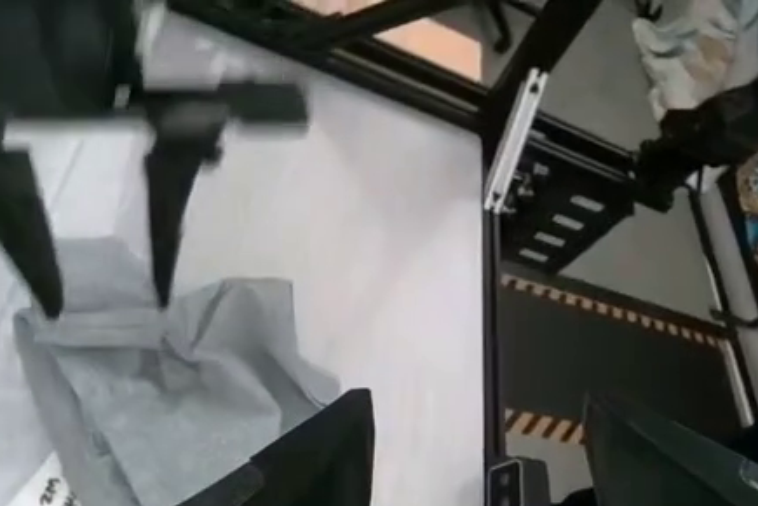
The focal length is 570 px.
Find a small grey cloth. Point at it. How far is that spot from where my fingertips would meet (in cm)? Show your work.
Where the fingertips would meet: pixel (478, 419), depth ≈ 11.0 cm
Small grey cloth: pixel (171, 386), depth ≈ 38.8 cm
Forward = object depth − fingertip depth = 38.8 − 11.0 = 27.8 cm
Right of the fingertips ≈ -18.6 cm
Down from the fingertips ≈ 2.6 cm
Distance = √(forward² + right² + down²) = √(27.8² + (-18.6)² + 2.6²) = 33.5 cm
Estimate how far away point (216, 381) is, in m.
0.404
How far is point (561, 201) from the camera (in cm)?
73.3
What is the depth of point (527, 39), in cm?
58.4
